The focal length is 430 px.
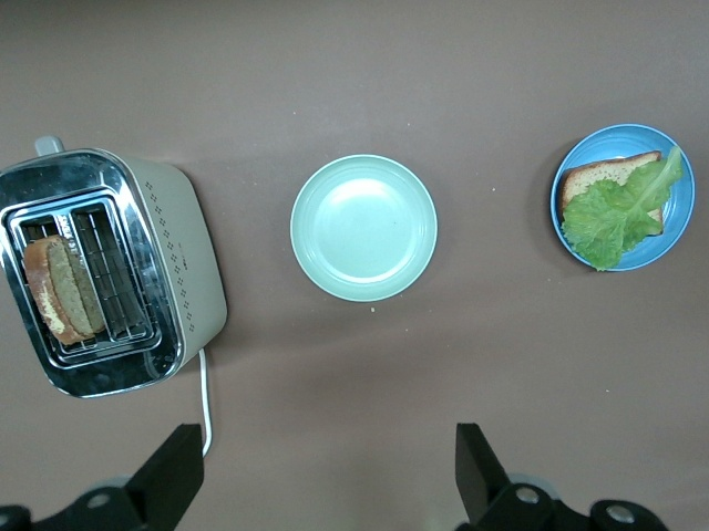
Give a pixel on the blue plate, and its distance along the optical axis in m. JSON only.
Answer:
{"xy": [658, 245], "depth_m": 0.596}

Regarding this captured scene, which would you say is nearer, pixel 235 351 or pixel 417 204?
pixel 417 204

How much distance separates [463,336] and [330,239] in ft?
0.791

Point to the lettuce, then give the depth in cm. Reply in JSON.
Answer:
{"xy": [615, 216], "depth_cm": 56.1}

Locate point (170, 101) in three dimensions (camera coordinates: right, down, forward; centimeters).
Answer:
(-25.3, -22.8, 57.4)

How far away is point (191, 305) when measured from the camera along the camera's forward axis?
0.477 metres

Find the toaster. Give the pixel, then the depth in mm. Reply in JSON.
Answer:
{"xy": [183, 266], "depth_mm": 477}

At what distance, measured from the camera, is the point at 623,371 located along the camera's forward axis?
0.642m

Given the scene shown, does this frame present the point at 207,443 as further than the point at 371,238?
Yes

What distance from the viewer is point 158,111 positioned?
57.6cm

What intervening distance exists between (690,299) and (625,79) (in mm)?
333

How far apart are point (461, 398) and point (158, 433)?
0.461m

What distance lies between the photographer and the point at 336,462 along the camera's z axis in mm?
658

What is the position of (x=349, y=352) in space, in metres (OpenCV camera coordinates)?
(-0.013, 0.121, 0.631)

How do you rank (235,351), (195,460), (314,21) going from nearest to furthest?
(195,460) < (314,21) < (235,351)

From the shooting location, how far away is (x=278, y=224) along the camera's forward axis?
0.601 metres

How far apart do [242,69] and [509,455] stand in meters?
0.684

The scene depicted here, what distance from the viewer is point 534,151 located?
0.592 m

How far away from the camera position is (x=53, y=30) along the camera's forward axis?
22.01 inches

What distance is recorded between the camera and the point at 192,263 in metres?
0.504
